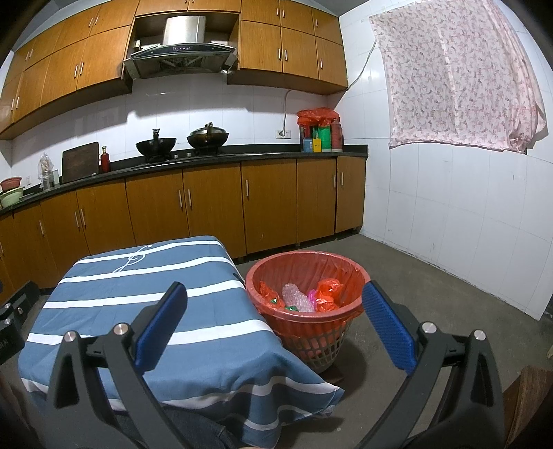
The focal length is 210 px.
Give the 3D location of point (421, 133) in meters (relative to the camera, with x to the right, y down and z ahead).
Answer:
(1.123, -0.713, 1.238)

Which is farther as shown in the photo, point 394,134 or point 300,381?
point 394,134

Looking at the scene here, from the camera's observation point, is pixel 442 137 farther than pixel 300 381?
Yes

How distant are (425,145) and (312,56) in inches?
49.10

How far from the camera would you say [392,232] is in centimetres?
163.3

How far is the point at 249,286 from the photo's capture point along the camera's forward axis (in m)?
0.426

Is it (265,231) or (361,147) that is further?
(361,147)

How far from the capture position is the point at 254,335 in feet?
0.979

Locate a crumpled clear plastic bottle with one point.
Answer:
(295, 297)

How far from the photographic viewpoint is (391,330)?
0.076m

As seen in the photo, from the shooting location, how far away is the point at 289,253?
576 millimetres

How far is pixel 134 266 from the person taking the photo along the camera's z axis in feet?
1.644

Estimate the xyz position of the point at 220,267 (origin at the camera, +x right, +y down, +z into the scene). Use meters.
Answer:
(-0.134, 0.101, 0.499)

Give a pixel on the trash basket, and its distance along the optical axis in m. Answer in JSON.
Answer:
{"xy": [307, 273], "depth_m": 0.593}

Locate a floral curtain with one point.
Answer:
(463, 76)

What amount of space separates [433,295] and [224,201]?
145.9 centimetres

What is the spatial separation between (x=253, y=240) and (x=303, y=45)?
179.2cm

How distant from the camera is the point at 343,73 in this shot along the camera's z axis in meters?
1.635

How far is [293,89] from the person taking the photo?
1.844m

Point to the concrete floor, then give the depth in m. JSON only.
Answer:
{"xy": [432, 304], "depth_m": 0.902}

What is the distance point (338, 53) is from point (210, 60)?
1271 millimetres
